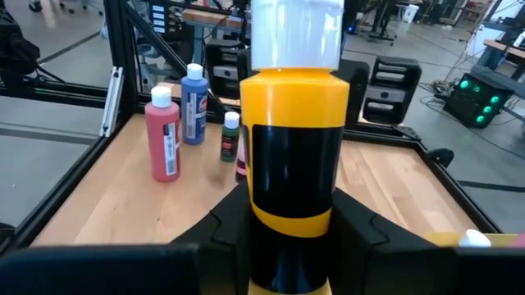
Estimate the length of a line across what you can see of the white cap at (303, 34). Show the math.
Real size: about 2.5 cm
Endpoints: (251, 34), (340, 34)
Apparent size = 340 - 251 = 89 px
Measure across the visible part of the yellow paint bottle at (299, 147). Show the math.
Real size: about 2.8 cm
Endpoints: (245, 147), (340, 147)
Apparent size = 340 - 245 = 95 px
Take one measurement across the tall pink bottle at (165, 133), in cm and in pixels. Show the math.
Real size: about 4.6 cm
Endpoints: (147, 134), (178, 133)
Apparent size = sqrt((178 - 147)^2 + (134 - 133)^2) = 31 px
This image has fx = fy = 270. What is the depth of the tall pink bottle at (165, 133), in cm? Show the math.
Distance = focal length * real size / apparent size = 270 * 4.6 / 31 = 40.1 cm
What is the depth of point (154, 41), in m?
0.538
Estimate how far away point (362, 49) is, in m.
4.823
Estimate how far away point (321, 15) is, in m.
0.068
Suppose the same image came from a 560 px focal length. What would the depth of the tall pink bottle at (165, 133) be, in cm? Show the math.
Distance = focal length * real size / apparent size = 560 * 4.6 / 31 = 83.1 cm
